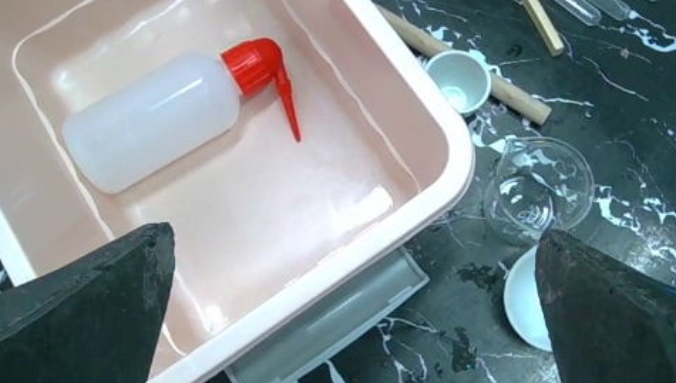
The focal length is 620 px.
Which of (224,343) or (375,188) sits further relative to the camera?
(375,188)

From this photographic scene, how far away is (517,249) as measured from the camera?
1.352 feet

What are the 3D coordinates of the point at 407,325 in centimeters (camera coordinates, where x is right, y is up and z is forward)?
(4.6, -8.8, 40.9)

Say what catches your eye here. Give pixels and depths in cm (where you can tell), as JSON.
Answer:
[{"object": "pink tub", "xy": [397, 90], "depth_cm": 31.3}, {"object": "white dish", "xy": [524, 302]}, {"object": "small white cup", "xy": [460, 80], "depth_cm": 41.0}, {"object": "tiny beaker", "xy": [538, 185]}]

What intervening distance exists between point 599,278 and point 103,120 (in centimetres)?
35.2

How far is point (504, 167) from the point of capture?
425mm

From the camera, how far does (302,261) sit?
419 mm

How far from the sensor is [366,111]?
398mm

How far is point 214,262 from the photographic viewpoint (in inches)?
16.71

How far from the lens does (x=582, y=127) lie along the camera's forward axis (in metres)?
0.43

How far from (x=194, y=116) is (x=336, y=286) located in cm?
18.0

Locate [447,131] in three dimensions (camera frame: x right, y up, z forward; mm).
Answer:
(51, 28, 284)

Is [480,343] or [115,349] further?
[480,343]

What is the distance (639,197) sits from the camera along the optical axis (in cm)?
41.3

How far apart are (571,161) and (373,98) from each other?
0.15m

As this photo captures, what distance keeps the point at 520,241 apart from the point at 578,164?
0.07m

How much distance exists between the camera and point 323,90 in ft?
1.43

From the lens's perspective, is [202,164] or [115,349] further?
[202,164]
